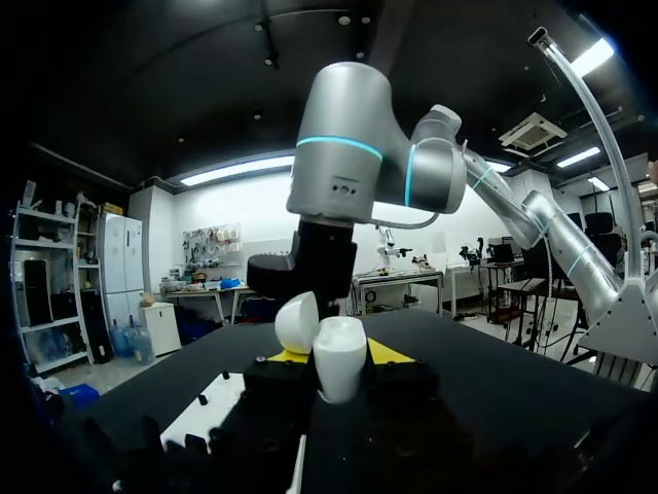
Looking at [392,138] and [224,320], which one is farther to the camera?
[224,320]

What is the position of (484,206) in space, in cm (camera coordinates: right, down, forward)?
(255.0, -95.9, 326.0)

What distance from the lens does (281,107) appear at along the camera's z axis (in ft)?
8.13

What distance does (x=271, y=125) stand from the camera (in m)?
2.73

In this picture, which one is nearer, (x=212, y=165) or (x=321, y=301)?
(x=321, y=301)

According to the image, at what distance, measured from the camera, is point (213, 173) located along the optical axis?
2669 mm

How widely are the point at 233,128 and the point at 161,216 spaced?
1.97 metres

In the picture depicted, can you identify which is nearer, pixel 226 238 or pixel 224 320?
pixel 224 320

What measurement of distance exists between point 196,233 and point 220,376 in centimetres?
366.5

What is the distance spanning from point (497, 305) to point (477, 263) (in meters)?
0.63

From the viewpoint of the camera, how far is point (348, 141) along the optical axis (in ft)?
0.60

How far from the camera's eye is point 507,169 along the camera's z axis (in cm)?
309.0

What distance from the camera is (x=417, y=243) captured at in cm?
312.1

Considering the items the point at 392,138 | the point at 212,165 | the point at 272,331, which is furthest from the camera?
the point at 212,165

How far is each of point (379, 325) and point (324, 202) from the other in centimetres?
44.6

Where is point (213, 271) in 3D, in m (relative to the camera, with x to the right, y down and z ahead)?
(-2.080, 0.191, 2.999)

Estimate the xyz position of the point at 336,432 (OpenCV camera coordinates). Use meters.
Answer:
(-0.008, 0.181, 0.172)

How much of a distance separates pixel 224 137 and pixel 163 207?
1.69m

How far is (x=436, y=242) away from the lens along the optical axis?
9.401ft

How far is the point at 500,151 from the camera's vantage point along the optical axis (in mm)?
2933

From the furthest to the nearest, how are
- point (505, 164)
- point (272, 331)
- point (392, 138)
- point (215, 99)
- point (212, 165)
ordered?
1. point (505, 164)
2. point (212, 165)
3. point (215, 99)
4. point (272, 331)
5. point (392, 138)

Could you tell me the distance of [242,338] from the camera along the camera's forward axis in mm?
512

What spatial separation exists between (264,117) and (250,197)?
129.7cm
